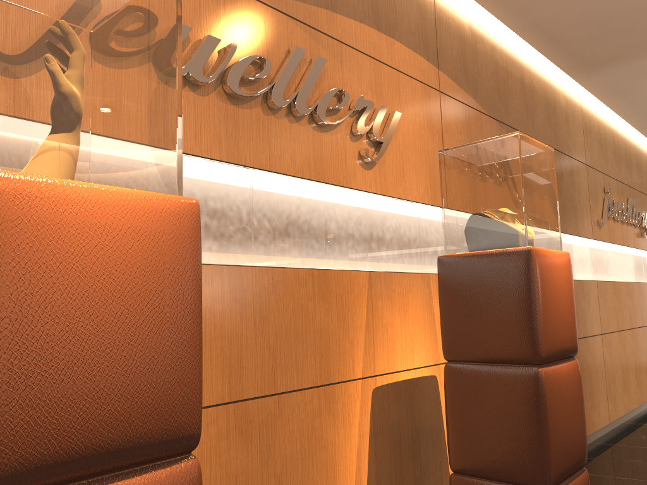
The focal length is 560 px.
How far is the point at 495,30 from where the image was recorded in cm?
425

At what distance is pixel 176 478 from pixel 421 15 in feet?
10.4

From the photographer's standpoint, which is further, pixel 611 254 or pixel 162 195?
pixel 611 254

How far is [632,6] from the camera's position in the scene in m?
3.95

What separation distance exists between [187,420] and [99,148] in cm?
52

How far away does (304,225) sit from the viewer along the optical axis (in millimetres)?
2489

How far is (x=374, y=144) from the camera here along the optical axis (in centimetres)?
293

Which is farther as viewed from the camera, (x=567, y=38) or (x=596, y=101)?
(x=596, y=101)

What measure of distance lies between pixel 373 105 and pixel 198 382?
7.02 feet

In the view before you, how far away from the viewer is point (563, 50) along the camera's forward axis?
461 cm

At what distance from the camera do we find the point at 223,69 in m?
2.23

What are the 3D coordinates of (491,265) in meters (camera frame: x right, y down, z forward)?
(0.72, 0.10, 2.42)

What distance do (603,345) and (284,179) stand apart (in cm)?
430

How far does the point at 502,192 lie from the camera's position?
2.44 metres

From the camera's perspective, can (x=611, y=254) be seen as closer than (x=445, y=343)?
No

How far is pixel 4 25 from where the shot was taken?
0.90 m

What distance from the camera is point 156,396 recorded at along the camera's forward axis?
3.20 feet

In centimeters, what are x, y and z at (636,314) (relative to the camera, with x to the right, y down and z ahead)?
(355, 81, 635)

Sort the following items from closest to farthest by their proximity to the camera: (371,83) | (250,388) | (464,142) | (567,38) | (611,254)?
(250,388) → (371,83) → (464,142) → (567,38) → (611,254)

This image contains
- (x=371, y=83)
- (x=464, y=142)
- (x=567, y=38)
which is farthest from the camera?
(x=567, y=38)

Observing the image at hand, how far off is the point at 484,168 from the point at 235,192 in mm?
1112

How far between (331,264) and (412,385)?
2.86ft

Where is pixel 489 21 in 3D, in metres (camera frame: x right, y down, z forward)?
(1.24, -1.65, 4.18)
